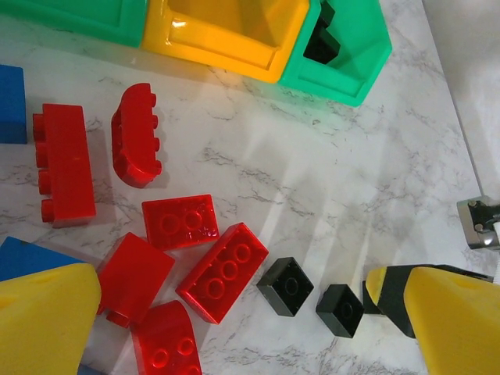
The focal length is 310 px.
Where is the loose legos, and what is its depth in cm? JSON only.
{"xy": [223, 272], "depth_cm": 20.6}
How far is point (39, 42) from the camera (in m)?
0.198
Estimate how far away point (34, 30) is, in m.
0.199
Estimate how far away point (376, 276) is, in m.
0.271
